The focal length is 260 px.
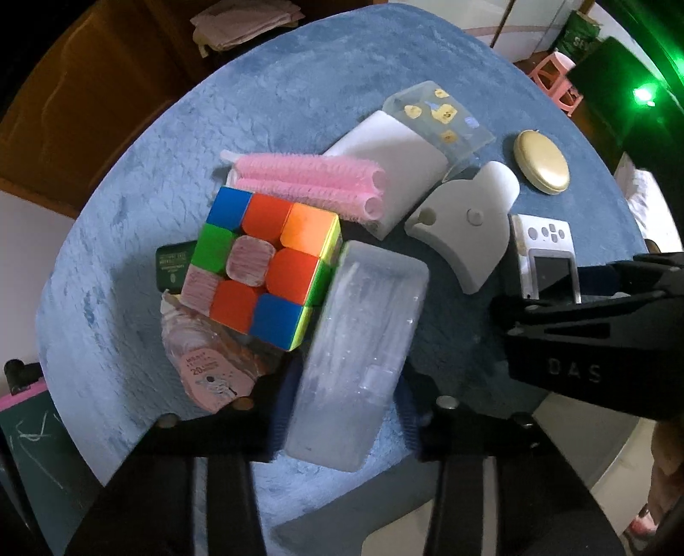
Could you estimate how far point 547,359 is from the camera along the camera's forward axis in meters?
0.07

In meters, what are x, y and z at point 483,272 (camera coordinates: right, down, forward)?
(0.074, -0.007, 0.125)

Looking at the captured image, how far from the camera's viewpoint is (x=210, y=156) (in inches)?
6.06

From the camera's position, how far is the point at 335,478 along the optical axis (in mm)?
134

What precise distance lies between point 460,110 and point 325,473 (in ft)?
0.79

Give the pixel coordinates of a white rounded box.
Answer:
(385,171)

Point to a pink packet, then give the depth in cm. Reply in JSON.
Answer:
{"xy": [205, 359], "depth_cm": 11.0}

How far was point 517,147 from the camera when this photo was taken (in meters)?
0.14

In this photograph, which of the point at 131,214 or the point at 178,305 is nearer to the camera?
the point at 178,305

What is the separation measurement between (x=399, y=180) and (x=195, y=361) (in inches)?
5.21

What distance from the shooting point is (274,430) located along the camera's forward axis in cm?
7.0

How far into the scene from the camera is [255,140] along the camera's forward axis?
0.15 m

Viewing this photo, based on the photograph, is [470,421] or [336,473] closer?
[470,421]

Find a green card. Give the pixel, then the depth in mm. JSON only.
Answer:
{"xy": [175, 260], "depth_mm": 112}

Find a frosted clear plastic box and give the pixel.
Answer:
[358,351]

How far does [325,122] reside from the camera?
0.15 meters

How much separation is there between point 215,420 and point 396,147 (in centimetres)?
14.3

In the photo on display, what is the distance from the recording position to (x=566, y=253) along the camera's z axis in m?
0.12

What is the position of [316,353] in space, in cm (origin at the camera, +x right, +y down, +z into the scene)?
(-0.9, 2.3, 9.0)

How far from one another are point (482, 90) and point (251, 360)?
26.3 centimetres

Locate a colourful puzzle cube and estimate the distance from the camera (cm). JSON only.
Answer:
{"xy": [264, 265], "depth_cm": 9.4}

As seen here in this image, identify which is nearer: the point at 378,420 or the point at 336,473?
the point at 378,420
